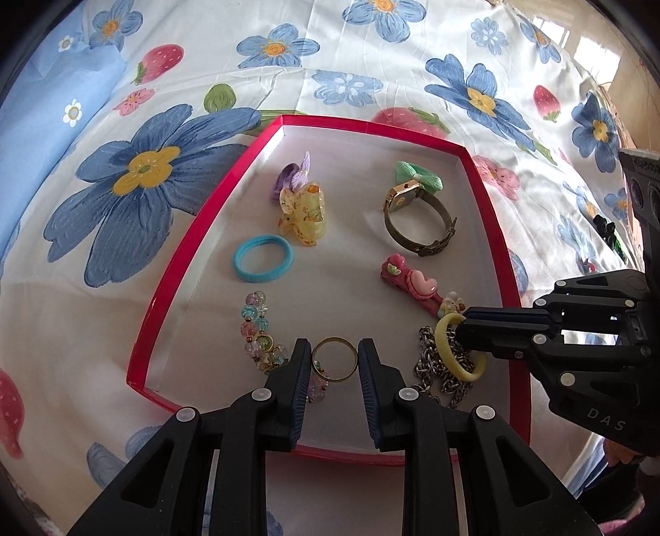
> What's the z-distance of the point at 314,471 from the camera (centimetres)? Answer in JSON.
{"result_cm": 9.7}
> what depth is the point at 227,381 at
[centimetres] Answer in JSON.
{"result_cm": 12.1}
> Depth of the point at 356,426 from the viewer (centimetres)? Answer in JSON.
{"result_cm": 11.6}
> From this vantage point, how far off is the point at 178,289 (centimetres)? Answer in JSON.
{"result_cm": 13.5}
